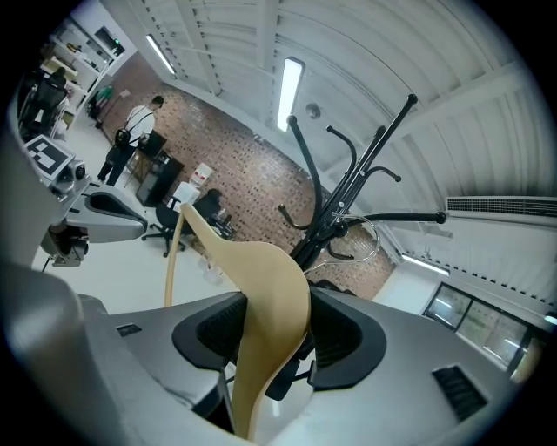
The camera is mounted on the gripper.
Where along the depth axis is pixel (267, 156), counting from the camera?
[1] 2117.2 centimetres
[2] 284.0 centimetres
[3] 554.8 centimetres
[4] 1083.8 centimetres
2
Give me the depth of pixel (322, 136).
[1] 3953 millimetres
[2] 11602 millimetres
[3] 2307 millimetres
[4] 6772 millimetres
3
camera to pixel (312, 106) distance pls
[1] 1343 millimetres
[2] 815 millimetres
1
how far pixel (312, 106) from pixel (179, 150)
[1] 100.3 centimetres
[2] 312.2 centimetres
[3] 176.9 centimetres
2
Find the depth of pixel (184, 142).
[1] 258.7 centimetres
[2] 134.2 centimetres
1
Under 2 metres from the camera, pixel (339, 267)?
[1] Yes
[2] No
2
